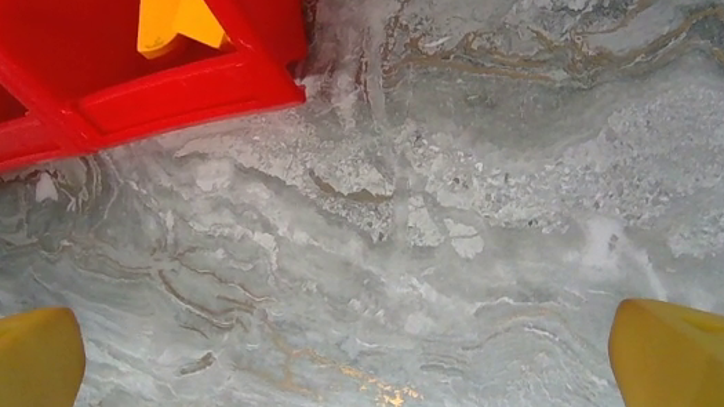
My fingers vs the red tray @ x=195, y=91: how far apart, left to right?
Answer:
About 0.059 meters left.
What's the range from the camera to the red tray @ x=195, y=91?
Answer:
0.217 meters.
